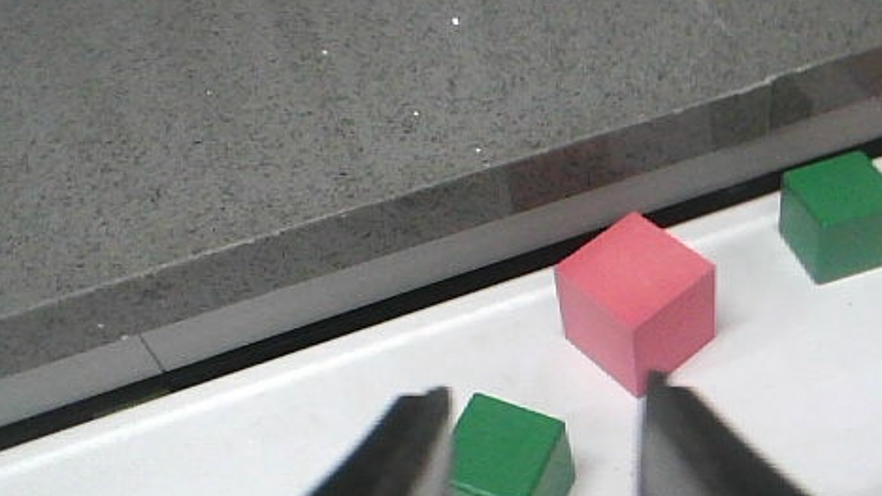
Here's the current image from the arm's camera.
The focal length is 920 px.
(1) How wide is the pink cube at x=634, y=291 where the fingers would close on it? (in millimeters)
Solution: 84 millimeters
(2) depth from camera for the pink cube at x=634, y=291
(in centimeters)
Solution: The pink cube at x=634, y=291 sits about 46.5 centimeters away.
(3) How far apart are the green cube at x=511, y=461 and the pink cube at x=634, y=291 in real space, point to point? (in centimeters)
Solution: I get 10.6 centimeters.
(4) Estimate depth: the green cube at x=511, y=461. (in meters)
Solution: Roughly 0.419 meters.
